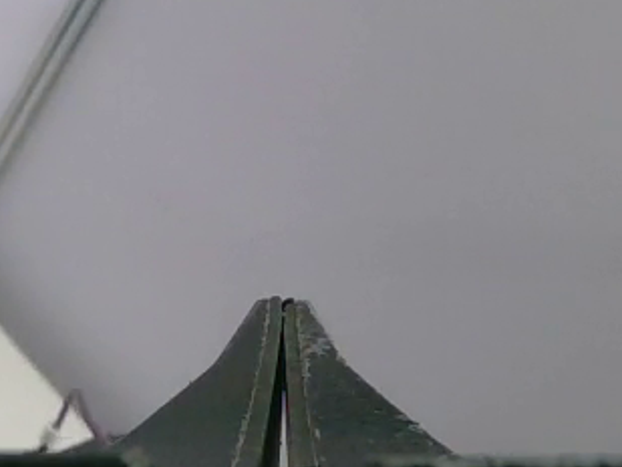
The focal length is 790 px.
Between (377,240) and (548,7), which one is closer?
(548,7)

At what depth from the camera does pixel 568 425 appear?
83.3 centimetres

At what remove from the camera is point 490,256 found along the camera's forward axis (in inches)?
33.24

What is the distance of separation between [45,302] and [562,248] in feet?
2.319

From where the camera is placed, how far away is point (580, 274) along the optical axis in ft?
2.643

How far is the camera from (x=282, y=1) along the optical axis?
0.910m

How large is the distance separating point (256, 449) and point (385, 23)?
2.702 feet

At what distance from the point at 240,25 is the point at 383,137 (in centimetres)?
22.6

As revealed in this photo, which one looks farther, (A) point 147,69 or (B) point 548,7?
(A) point 147,69

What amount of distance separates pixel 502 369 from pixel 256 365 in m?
0.790

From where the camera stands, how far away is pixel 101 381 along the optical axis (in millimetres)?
1087

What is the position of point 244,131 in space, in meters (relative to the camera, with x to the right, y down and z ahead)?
(-0.081, -0.123, 0.955)

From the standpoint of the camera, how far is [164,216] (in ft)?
3.348

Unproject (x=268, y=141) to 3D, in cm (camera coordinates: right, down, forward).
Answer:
(-5.1, -10.9, 94.3)

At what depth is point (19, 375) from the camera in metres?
1.031

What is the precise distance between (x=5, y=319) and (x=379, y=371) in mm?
570

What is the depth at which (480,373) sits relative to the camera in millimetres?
867

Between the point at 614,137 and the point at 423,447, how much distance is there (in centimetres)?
75.6

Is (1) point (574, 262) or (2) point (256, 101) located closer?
(1) point (574, 262)

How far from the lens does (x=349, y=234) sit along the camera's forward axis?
2.994 feet

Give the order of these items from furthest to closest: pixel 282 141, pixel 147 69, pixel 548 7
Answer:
1. pixel 147 69
2. pixel 282 141
3. pixel 548 7

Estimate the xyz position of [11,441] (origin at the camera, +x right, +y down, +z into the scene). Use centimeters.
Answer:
(-35.9, 24.9, 93.6)

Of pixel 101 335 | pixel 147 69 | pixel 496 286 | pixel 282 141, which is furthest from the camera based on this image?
pixel 101 335
